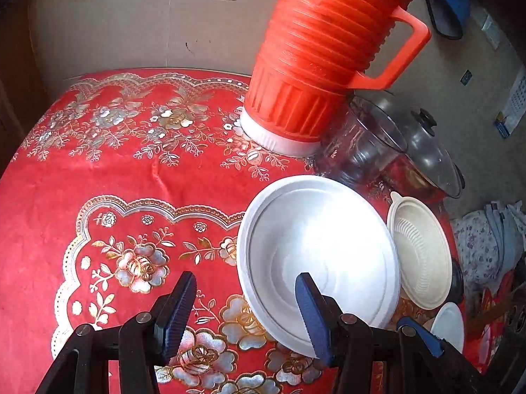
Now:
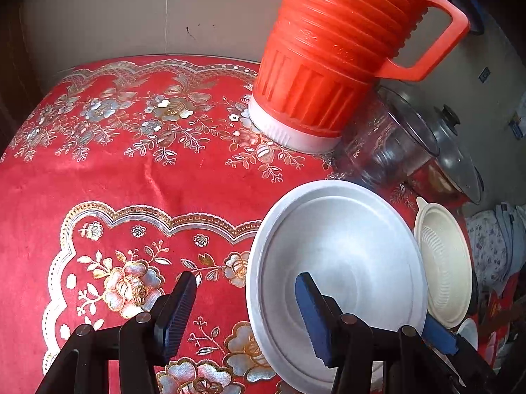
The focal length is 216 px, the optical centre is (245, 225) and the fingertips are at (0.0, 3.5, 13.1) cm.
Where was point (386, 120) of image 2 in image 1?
[356, 124]
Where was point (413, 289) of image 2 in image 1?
[386, 272]
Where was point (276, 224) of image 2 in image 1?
[258, 212]
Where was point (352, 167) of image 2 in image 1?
[331, 167]
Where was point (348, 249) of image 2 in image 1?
[325, 236]
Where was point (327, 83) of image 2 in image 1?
[306, 96]
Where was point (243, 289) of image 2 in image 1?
[235, 267]
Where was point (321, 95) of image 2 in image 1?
[301, 106]
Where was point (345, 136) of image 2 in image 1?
[323, 141]
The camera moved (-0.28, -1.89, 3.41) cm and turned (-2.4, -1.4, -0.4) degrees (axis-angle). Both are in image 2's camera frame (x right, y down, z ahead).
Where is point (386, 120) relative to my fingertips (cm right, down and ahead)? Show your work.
In image 1: (356, 124)
Lens distortion: too large to triangulate
Depth ≈ 13.1 cm
Right of the camera ≈ 11.4 cm
Down from the camera ≈ -8.5 cm
Offset = (right, down, depth) - fingertips = (11.4, -8.5, 13.1) - (0.0, 3.5, 13.1) = (11.4, -12.0, 0.0) cm
Would closing now pinch that exact spot? no
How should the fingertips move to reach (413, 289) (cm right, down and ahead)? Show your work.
In image 1: (386, 272)
Lens distortion: too large to triangulate
Depth ≈ 13.2 cm
Right of the camera ≈ 13.8 cm
Down from the camera ≈ 5.3 cm
Offset = (right, down, depth) - fingertips = (13.8, 5.3, 13.2) - (0.0, 3.5, 13.1) = (13.8, 1.8, 0.1) cm
Would closing now pinch that exact spot? no
